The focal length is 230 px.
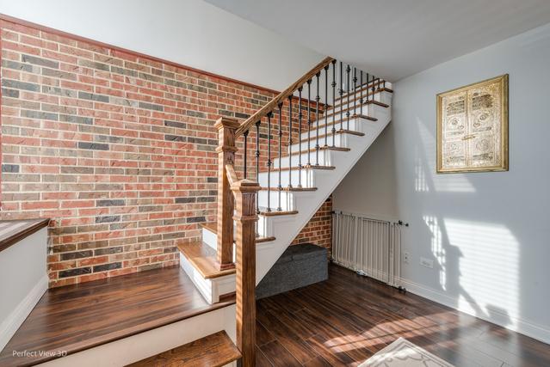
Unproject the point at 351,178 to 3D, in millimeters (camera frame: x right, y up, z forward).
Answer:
(1178, 81, 3595)

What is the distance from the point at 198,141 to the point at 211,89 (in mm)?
627

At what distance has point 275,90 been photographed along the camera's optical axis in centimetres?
322

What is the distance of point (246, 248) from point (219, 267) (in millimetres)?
339

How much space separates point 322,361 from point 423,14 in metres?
2.75

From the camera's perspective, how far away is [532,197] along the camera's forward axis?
78.8 inches

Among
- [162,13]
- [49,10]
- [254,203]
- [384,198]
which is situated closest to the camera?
[254,203]

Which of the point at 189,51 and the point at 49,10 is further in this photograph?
the point at 189,51

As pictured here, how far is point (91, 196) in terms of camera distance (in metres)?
2.08

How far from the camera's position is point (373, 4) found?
1.70 m

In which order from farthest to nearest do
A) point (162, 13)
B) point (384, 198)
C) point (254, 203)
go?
point (384, 198) > point (162, 13) > point (254, 203)

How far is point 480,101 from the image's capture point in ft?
7.48

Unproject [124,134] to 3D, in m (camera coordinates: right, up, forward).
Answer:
(-1.43, 0.47, 2.21)

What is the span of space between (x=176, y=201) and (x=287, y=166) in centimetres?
131

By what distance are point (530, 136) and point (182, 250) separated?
3292mm

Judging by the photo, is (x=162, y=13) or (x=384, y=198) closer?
(x=162, y=13)

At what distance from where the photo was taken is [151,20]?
7.70 ft

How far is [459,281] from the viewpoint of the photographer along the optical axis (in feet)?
7.93

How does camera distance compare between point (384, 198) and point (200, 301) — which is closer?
point (200, 301)

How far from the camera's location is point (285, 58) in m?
3.37

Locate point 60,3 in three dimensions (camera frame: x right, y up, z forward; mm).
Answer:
(-1820, 1535, 1972)

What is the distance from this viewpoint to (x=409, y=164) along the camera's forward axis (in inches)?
113

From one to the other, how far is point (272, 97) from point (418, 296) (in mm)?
3057
